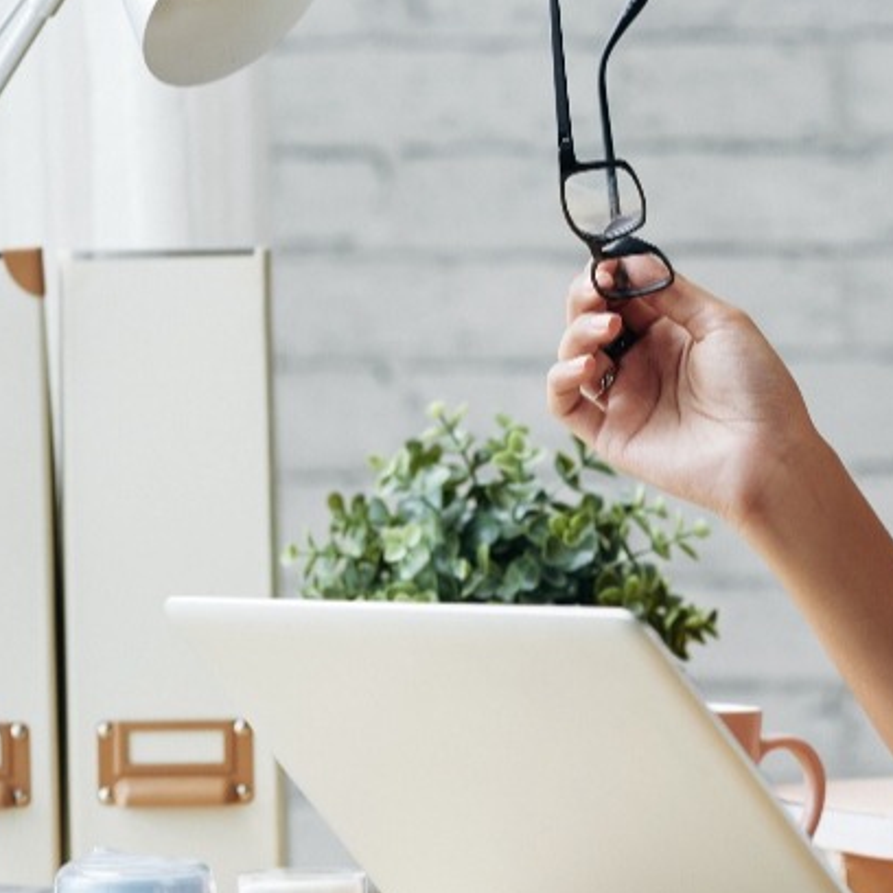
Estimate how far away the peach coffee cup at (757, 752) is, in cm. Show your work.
Endpoints: (714, 702), (817, 835)
Physical span ≈ 8.3 cm
Span in pixels = √((817 - 714)² + (835 - 702)²) = 168 px
Focal length ≈ 5200 px
Depth = focal length × physical span / span in pixels = 5200 × 8.3 / 168 = 256.9 cm
